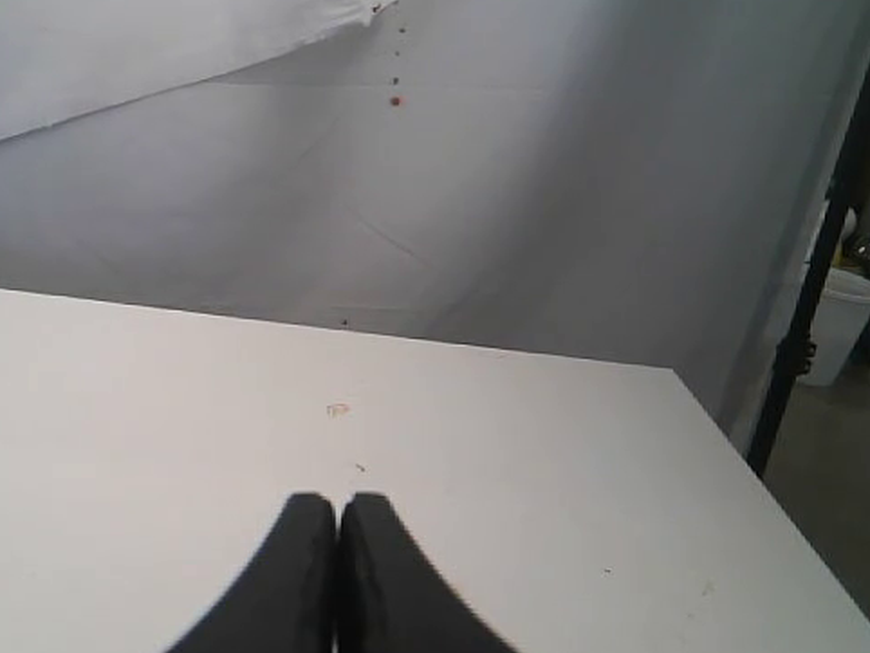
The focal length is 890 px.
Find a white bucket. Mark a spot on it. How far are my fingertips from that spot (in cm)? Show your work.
Where the fingertips would meet: at (336, 606), depth ≈ 12.0 cm
White bucket: at (851, 300), depth ≈ 242.2 cm
Ahead = object depth − fingertip depth = 242.2 − 12.0 = 230.2 cm
Right of the fingertips ≈ 141.8 cm
Down from the fingertips ≈ -18.5 cm
Distance = √(ahead² + right² + down²) = √(230.2² + 141.8² + (-18.5)²) = 271.0 cm
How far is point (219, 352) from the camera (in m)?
0.659
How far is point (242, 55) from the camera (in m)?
0.901
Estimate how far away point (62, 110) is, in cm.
92.2
